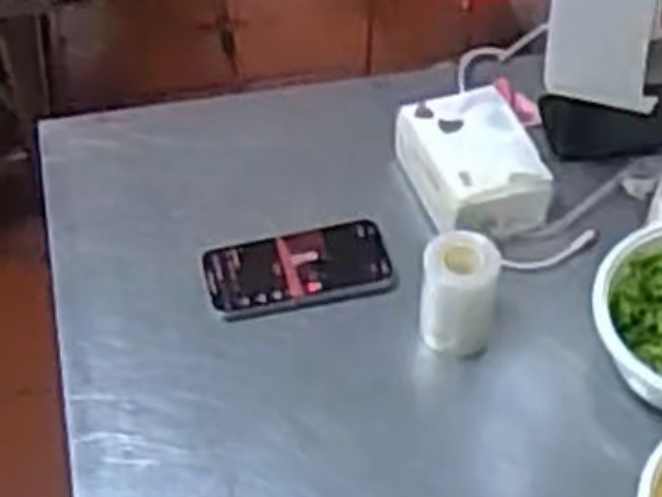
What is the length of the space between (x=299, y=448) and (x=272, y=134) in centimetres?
32.3

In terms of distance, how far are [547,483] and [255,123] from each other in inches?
17.11

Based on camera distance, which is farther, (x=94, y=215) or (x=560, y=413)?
(x=94, y=215)

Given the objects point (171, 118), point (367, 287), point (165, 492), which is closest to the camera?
point (165, 492)

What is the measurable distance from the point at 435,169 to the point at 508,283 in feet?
0.371

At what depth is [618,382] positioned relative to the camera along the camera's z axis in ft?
3.113

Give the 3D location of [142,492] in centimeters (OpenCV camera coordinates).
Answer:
(-13.3, 17.2, 91.1)

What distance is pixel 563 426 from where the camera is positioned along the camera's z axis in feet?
3.111

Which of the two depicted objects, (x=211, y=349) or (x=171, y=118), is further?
(x=171, y=118)

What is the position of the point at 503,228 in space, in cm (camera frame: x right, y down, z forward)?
(14.3, -1.7, 107.1)

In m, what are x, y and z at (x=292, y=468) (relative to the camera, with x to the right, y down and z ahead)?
(-0.028, 0.160, 0.933)

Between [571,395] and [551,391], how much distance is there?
0.016m

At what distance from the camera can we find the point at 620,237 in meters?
1.041

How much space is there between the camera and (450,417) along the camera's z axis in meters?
0.967

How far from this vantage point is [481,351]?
991mm

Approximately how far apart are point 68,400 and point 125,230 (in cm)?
18.1

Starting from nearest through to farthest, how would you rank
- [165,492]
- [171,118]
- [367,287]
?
[165,492] < [367,287] < [171,118]

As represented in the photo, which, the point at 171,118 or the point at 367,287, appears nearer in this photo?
the point at 367,287

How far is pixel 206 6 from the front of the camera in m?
2.746

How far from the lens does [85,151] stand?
115.3 cm

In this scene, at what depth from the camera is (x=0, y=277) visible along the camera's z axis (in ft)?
6.832

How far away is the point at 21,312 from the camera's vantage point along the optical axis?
2.080m

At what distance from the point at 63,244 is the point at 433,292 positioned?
1.096ft
